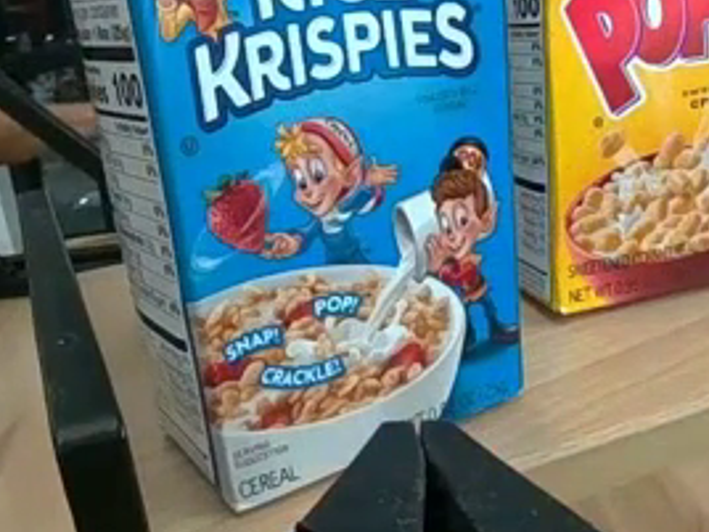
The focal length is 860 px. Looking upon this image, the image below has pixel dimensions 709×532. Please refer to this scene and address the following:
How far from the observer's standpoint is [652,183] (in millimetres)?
231

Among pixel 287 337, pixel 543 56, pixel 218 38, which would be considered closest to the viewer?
pixel 218 38

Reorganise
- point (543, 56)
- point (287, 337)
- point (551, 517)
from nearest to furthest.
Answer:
point (551, 517) < point (287, 337) < point (543, 56)

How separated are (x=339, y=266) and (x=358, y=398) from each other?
28 mm

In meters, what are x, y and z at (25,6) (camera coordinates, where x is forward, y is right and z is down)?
(3.873, -1.480, -1.159)

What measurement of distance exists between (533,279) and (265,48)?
12.6 centimetres

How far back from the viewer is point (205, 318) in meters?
0.15

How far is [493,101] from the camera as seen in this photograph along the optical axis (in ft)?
0.56

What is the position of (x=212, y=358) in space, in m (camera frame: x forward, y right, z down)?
(0.153, -0.025, 0.017)

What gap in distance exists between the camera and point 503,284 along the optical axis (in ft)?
0.61

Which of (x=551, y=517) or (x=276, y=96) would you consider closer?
(x=551, y=517)

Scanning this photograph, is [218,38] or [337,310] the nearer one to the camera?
[218,38]

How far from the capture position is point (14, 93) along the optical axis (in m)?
0.77

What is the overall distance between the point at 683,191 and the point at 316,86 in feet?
0.42

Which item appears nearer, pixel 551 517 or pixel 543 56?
pixel 551 517

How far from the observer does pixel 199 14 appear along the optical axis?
0.447ft

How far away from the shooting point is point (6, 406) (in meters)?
0.55

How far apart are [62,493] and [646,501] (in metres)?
0.30

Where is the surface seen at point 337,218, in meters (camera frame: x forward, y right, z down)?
(0.158, -0.003, -0.009)

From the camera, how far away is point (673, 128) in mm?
228

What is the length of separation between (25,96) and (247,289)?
0.70 metres

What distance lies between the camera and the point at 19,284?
79.4 cm

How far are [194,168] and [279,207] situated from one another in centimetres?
1.7
